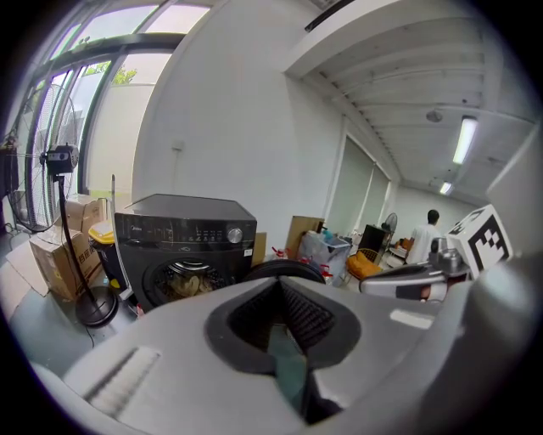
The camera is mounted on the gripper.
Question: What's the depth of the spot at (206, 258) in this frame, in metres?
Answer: 0.48 metres

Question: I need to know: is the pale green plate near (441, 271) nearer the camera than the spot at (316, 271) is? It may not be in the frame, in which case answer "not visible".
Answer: not visible

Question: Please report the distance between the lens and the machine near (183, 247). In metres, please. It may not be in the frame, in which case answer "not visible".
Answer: 0.42 metres

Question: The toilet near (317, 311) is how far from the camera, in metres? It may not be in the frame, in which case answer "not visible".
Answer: not visible

